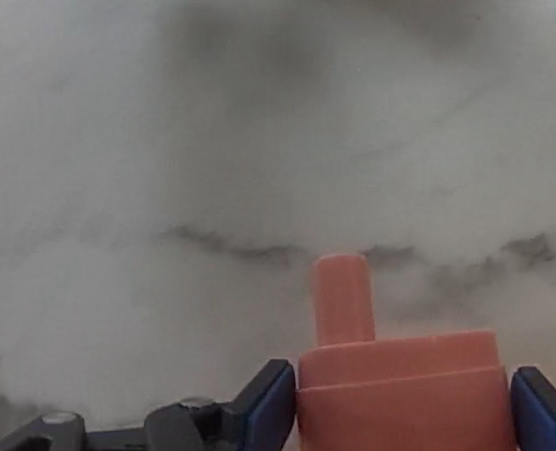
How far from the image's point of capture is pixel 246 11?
243 millimetres

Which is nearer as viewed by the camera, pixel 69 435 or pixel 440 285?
pixel 69 435

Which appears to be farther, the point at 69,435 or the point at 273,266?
the point at 273,266

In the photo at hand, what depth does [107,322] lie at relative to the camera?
0.729 ft

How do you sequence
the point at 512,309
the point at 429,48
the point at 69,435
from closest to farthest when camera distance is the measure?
the point at 69,435, the point at 512,309, the point at 429,48

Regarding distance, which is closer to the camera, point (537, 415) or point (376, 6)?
point (537, 415)

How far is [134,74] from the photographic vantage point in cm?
24.5

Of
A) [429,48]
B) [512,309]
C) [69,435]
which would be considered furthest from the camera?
[429,48]

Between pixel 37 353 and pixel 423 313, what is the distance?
0.141m

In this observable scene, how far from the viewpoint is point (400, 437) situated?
117 mm

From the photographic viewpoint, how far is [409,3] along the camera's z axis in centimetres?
23.1

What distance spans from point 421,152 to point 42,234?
0.474ft

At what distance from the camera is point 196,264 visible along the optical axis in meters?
0.221

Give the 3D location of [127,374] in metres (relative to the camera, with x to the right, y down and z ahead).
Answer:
(-0.054, 0.051, 0.216)

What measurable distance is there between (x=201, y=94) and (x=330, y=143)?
0.054 m

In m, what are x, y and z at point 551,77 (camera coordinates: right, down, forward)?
(0.098, -0.055, 0.214)

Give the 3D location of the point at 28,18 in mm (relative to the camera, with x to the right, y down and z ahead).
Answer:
(-116, -92, 265)

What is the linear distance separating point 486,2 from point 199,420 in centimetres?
19.4

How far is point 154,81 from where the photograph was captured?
0.242 metres

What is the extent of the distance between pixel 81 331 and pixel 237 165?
0.270ft

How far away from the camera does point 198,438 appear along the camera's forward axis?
9.0 centimetres

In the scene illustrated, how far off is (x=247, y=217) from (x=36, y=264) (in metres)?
0.085

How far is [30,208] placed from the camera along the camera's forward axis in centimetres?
23.9
